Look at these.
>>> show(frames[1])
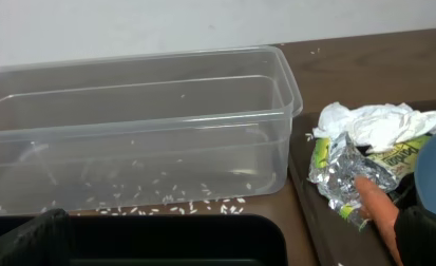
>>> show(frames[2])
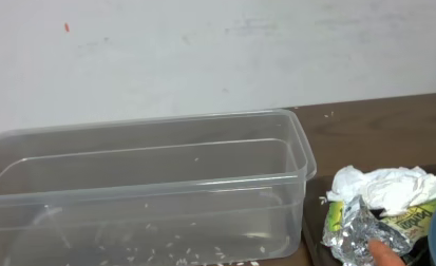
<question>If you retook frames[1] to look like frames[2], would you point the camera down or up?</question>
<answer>up</answer>
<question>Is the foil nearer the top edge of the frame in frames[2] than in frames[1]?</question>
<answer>no</answer>
